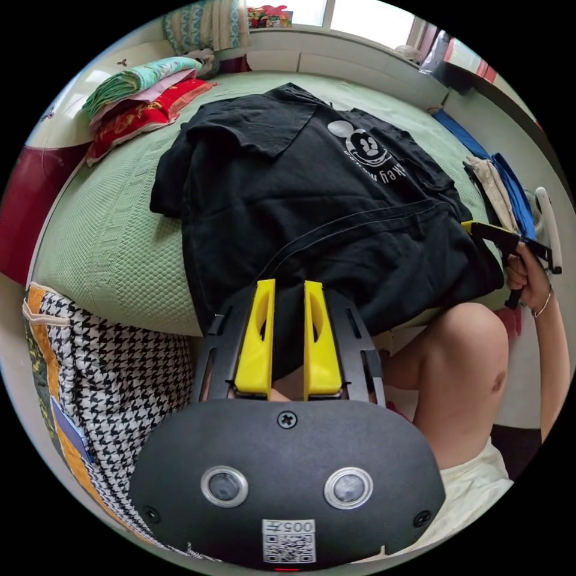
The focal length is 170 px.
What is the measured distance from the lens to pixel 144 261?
0.17m

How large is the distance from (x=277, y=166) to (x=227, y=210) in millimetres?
93

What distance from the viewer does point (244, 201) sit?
178mm

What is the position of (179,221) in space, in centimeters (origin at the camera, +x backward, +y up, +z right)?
(-19.3, 9.9, -15.5)

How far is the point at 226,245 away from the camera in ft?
0.57

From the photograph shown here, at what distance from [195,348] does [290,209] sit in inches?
24.09

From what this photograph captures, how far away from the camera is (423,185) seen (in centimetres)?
22.9

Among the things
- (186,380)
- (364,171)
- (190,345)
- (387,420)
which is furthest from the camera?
(190,345)

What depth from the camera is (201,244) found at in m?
0.17

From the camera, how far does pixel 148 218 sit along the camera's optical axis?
186 mm

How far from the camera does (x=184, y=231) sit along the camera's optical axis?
168mm

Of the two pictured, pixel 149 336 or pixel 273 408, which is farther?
pixel 149 336

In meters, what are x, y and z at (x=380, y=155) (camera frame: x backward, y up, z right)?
(-0.214, 0.243, 0.160)

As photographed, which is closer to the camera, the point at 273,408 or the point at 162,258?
the point at 273,408

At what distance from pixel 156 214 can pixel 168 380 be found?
450mm

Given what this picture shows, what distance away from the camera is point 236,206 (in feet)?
0.58

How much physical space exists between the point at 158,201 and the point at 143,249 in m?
0.07

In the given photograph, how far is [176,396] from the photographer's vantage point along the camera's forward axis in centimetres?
38.7

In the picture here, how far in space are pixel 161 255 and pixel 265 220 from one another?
0.14m

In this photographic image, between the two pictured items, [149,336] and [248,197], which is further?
[149,336]

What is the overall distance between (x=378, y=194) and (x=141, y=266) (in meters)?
0.36

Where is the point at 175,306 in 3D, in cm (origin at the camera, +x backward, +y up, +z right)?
(-18.9, -1.8, -14.9)

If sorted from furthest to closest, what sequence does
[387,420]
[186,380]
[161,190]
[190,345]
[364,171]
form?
[190,345], [186,380], [364,171], [161,190], [387,420]
